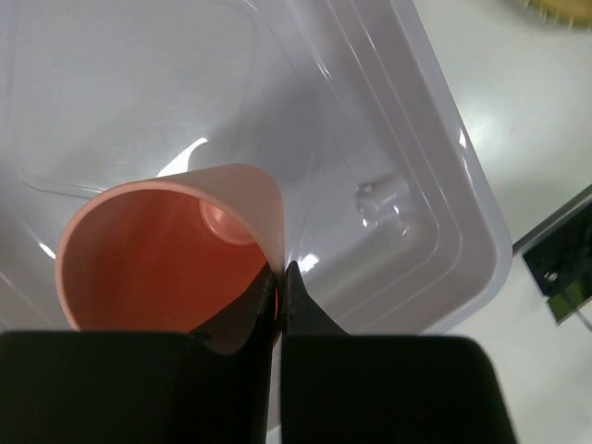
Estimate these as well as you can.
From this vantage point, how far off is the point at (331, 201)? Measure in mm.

373 mm.

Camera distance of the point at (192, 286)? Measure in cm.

20.2 cm.

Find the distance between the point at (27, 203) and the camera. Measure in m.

0.322 m.

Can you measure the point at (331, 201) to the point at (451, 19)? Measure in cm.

21.1 cm.

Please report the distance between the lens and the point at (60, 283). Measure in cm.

13.3 cm.

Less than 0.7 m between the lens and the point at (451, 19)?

Yes.

